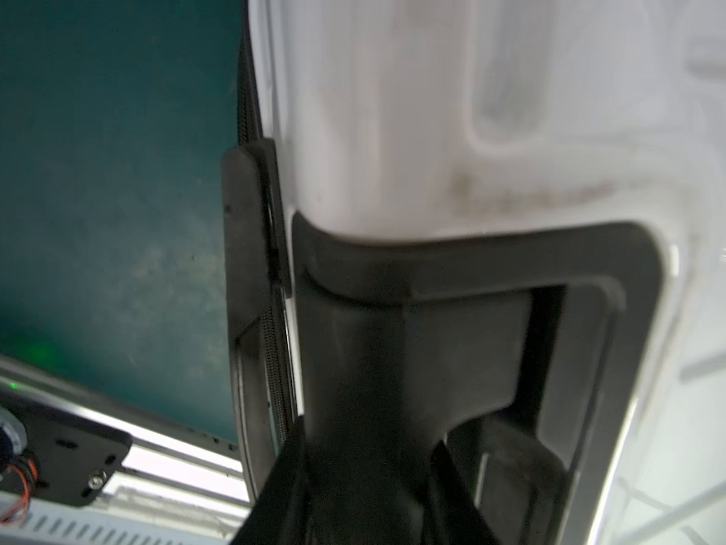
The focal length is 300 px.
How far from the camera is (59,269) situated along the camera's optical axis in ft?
0.702

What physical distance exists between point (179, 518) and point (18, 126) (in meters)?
0.338

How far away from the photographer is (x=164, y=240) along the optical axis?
0.746ft

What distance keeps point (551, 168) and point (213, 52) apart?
0.759 feet

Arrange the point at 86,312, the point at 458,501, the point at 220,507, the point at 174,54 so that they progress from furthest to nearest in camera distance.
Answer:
the point at 220,507
the point at 86,312
the point at 174,54
the point at 458,501

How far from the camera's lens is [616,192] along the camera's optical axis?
0.060 m

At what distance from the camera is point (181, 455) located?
0.948ft

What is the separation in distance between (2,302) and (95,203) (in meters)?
0.093

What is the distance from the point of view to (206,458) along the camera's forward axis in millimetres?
297

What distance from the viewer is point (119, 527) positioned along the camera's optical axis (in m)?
0.286

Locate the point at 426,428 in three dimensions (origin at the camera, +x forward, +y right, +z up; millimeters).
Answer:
(64, 13, -31)

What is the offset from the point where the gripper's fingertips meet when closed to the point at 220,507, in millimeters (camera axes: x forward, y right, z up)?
(222, -147, -178)

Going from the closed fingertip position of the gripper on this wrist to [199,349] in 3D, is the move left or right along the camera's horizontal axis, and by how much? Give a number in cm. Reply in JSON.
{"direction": "left", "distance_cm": 14.1}

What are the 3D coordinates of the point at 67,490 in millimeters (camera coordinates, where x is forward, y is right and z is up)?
(252, -243, -168)

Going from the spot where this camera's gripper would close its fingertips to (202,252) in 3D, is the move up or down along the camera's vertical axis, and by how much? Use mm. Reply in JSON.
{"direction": "up", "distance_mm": 64}

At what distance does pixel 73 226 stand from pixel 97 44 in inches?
4.35

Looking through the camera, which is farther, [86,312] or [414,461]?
[86,312]

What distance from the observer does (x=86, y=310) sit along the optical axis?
22.8 centimetres

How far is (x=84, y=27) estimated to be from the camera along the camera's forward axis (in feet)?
0.588

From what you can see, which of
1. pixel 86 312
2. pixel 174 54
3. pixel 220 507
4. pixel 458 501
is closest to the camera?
pixel 458 501

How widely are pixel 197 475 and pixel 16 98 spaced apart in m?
0.310

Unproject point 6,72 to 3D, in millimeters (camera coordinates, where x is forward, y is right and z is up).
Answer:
(176, -210, 110)

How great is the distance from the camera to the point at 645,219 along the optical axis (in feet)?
0.205

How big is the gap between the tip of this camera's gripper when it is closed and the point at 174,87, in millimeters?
232

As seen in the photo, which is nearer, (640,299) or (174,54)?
(640,299)

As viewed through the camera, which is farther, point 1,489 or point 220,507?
point 220,507
